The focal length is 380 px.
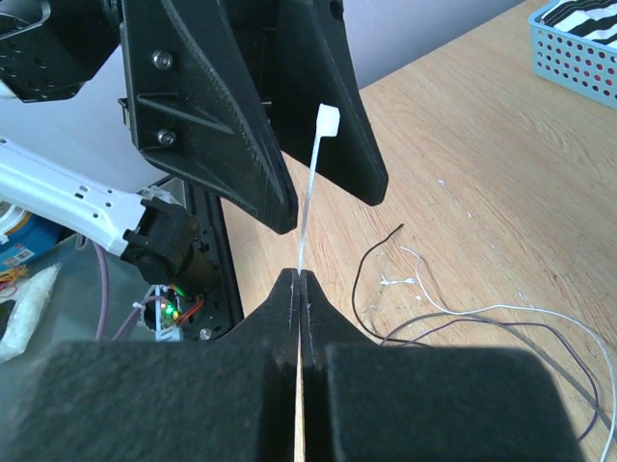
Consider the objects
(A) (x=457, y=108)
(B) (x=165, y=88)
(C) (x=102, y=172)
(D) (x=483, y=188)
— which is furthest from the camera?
(C) (x=102, y=172)

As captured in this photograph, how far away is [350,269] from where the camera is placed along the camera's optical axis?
477mm

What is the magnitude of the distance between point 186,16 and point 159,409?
11.8 cm

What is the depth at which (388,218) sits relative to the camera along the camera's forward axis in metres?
0.501

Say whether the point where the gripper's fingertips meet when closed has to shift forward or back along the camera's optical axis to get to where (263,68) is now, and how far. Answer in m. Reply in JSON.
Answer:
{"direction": "forward", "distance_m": 0.022}

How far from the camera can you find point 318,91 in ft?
0.490

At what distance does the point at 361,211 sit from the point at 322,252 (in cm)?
8.0

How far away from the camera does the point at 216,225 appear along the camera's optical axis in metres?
0.614

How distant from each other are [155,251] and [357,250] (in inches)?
9.61

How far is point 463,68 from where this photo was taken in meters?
0.621

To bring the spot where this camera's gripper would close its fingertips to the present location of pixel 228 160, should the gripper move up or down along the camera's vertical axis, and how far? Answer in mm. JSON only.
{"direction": "up", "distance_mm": 42}

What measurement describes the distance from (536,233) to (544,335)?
11.7 cm

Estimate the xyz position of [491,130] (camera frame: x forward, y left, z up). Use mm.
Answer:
(523, -251, 143)

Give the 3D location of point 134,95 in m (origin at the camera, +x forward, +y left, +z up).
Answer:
(0.136, 0.064, 0.050)

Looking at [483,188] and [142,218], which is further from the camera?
[483,188]

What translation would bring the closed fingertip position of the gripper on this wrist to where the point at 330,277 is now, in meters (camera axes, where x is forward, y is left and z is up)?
(0.332, -0.030, -0.038)

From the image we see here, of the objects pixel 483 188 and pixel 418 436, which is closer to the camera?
pixel 418 436

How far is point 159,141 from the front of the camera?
149 millimetres

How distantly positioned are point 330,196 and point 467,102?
0.835 feet

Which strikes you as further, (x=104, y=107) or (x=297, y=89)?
(x=104, y=107)

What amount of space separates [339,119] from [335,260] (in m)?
0.359

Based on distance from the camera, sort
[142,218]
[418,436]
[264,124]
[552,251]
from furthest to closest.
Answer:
[142,218] > [552,251] > [264,124] > [418,436]

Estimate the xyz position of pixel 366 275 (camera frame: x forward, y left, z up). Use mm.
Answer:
(463, -68, -52)

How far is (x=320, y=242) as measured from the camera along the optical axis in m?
0.521

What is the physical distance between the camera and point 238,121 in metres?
0.115

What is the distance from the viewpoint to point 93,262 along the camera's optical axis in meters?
0.681

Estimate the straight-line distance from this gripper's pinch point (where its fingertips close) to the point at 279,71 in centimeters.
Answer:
9.0
